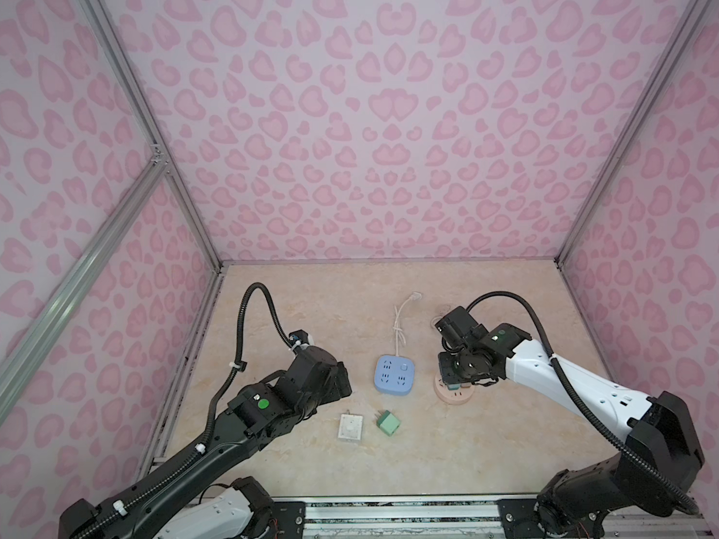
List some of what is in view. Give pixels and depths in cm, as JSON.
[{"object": "aluminium base rail", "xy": [420, 524], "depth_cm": 75.9}, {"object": "blue square power strip", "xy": [395, 374], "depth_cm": 93.5}, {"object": "white charger plug", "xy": [349, 425], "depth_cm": 85.3}]
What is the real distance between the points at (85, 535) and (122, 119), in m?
0.822
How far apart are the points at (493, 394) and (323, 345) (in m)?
0.473
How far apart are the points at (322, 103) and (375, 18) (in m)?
0.213
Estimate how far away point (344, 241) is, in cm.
120.5
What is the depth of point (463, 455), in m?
0.836
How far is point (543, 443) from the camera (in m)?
0.848
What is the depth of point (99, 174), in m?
0.757
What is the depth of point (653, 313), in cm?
88.6
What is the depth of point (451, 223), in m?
1.156
